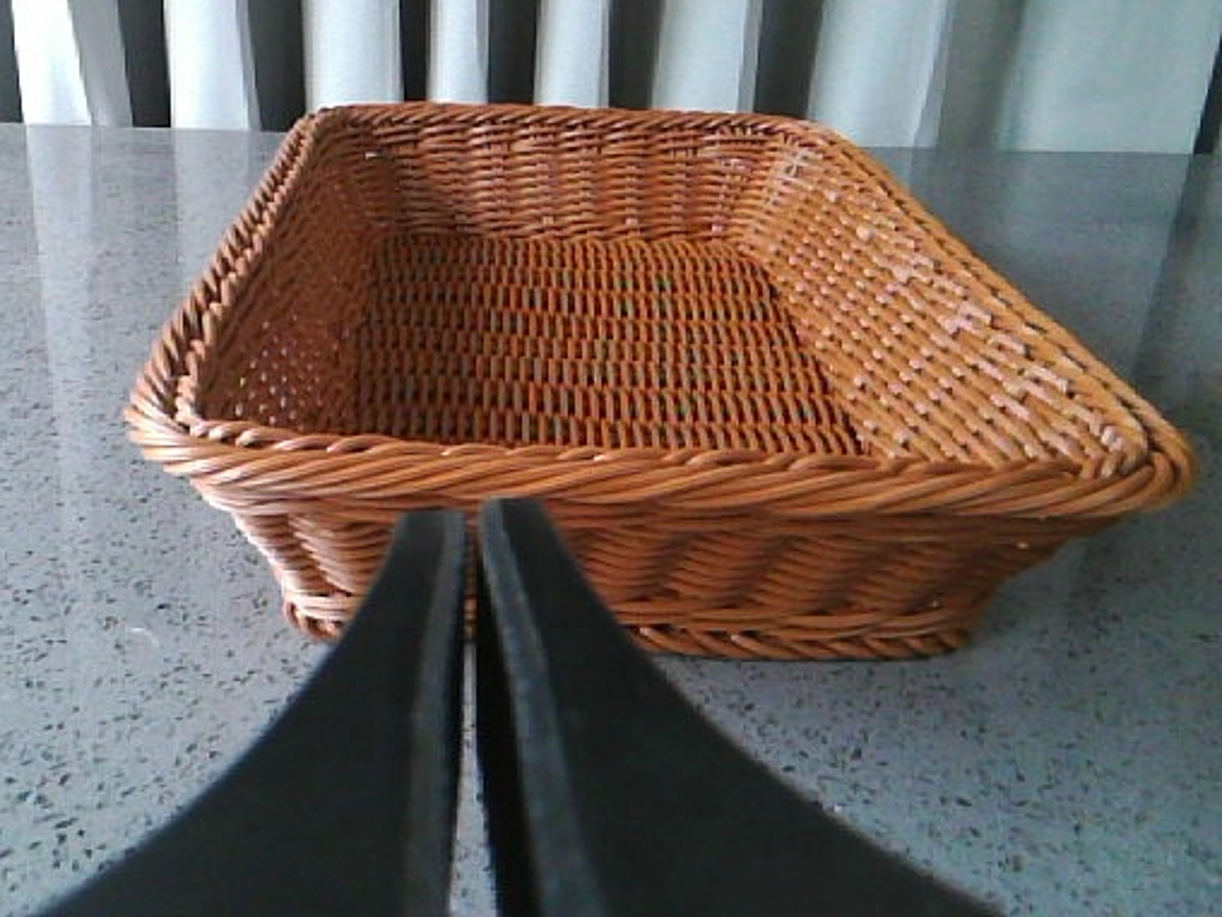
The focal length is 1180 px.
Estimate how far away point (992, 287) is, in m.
0.357
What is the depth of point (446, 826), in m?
0.078
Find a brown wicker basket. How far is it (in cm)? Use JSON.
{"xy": [797, 429], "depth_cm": 39.0}
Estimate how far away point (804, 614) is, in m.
0.286
